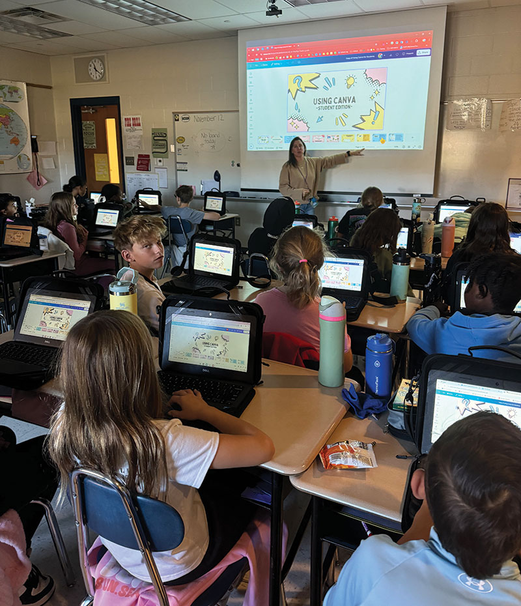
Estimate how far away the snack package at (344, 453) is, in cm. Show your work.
Edge pixels: (319, 455), (375, 454)
Actual span: about 14.8 cm
Span in the image = sqrt((375 - 319)^2 + (455 - 454)^2) = 56 px
Focal length: about 490 px
Depth = focal length * actual span / span in the image = 490 * 14.8 / 56 = 129.5 cm
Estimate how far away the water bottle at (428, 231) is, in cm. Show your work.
Edge pixels: (429, 213), (427, 254)
Actual span: about 34.1 cm
Span in the image = sqrt((429 - 427)^2 + (254 - 213)^2) = 41 px
Depth = focal length * actual span / span in the image = 490 * 34.1 / 41 = 407.5 cm
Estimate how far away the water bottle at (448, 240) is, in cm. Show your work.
Edge pixels: (449, 217), (447, 258)
Actual span: about 32.8 cm
Span in the image = sqrt((449 - 447)^2 + (258 - 217)^2) = 41 px
Depth = focal length * actual span / span in the image = 490 * 32.8 / 41 = 392.0 cm
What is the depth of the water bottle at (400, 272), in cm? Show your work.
Edge pixels: (401, 248), (399, 301)
Actual span: about 30.3 cm
Span in the image = sqrt((401 - 399)^2 + (301 - 248)^2) = 53 px
Depth = focal length * actual span / span in the image = 490 * 30.3 / 53 = 280.1 cm
